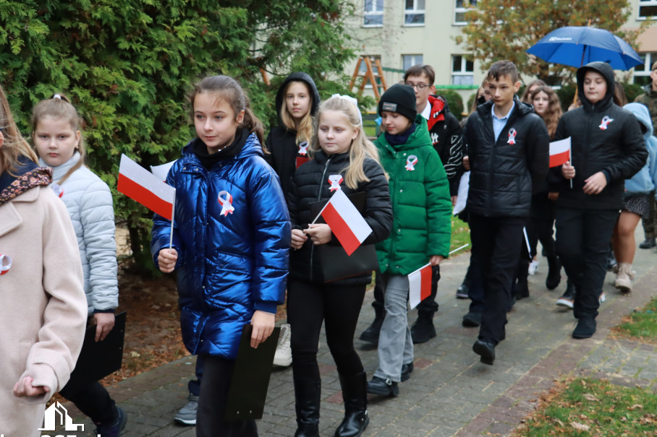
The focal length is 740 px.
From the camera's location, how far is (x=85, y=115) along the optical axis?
551 centimetres

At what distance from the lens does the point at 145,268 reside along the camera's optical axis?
7630mm

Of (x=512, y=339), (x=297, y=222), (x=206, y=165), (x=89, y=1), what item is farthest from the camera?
(x=512, y=339)

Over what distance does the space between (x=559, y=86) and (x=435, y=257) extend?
29.0 m

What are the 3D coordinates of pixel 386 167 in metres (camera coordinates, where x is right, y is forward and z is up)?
(0.41, 5.36, 0.37)

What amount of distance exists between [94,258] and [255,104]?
137 inches

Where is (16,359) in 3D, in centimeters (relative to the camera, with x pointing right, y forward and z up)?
(-108, 254, -49)

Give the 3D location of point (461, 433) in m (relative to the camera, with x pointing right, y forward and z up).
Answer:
(0.82, 4.62, -1.33)

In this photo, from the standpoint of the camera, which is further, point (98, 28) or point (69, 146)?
point (98, 28)

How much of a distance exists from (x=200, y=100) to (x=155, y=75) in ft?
9.87

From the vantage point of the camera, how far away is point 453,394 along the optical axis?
5.32 metres

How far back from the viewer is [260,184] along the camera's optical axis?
3501 millimetres

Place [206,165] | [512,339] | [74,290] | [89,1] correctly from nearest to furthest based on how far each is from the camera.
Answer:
[74,290] < [206,165] < [89,1] < [512,339]

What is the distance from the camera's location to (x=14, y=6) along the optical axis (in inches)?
188

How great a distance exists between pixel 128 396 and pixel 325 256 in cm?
199

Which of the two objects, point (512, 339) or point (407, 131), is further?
point (512, 339)

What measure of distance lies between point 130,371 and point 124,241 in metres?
3.45

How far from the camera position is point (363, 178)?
4309 mm

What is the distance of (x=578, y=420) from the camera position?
4.88 meters

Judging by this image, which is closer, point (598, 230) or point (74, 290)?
point (74, 290)

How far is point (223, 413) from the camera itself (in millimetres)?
3510

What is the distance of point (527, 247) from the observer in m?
7.68

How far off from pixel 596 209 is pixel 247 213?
432cm
